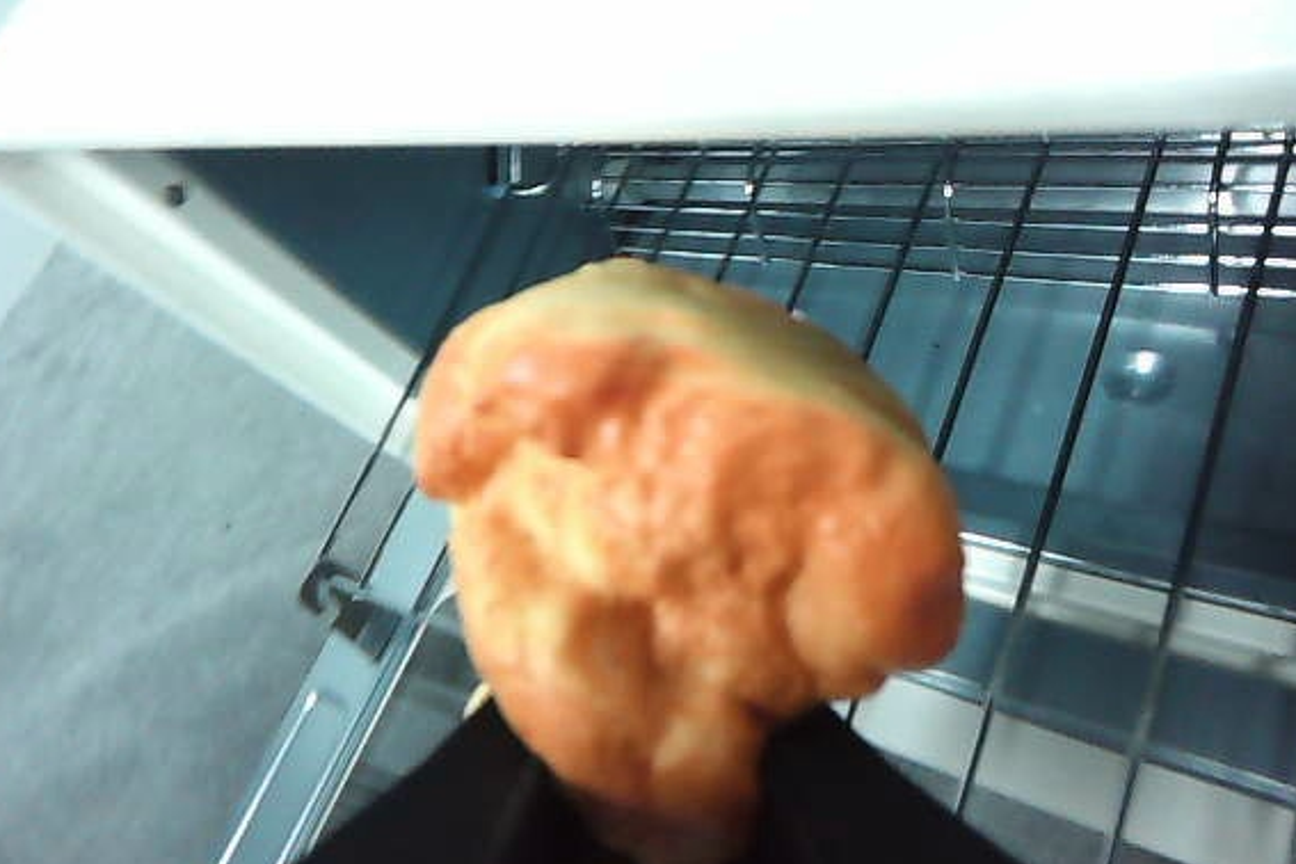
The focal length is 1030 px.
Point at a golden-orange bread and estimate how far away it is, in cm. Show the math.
Position in the image: (707, 520)
Endpoints: (501, 301), (815, 703)
Size in pixels = √((815 − 501)² + (703 − 301)²) = 510 px
Actual size ≈ 4.3 cm
Distance = focal length × actual size / size in pixels = 1030 × 4.3 / 510 = 8.7 cm
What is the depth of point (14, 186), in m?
0.223
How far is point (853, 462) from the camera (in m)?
0.083
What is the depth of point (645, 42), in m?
0.108
